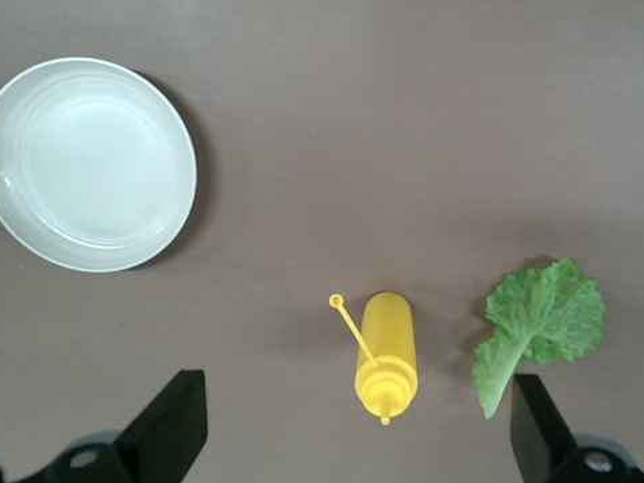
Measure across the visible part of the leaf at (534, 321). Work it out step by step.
Physical size ≈ 14.1 cm
Endpoints: (474, 361), (594, 283)
Size in pixels = √((594 − 474)² + (361 − 283)²) = 143 px
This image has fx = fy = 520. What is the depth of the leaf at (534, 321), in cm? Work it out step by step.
Depth = focal length × physical size / size in pixels = 520 × 14.1 / 143 = 51.3 cm
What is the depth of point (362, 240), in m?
0.515
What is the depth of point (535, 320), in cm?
50.7
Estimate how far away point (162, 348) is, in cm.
53.4
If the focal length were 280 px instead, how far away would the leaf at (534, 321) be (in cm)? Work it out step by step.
Depth = focal length × physical size / size in pixels = 280 × 14.1 / 143 = 27.6 cm
